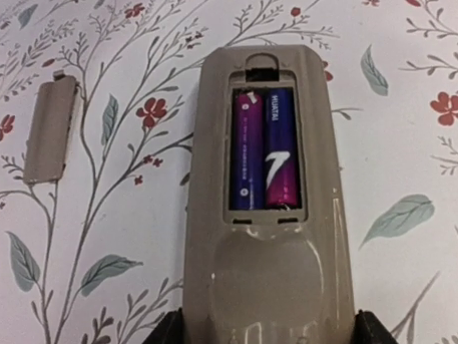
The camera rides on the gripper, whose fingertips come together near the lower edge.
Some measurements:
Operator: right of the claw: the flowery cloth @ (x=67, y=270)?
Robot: no
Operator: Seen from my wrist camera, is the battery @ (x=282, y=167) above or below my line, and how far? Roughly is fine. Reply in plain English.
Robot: A correction of 4 centimetres up.
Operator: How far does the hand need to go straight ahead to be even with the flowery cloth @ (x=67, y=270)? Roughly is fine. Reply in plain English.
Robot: It's 2 centimetres.
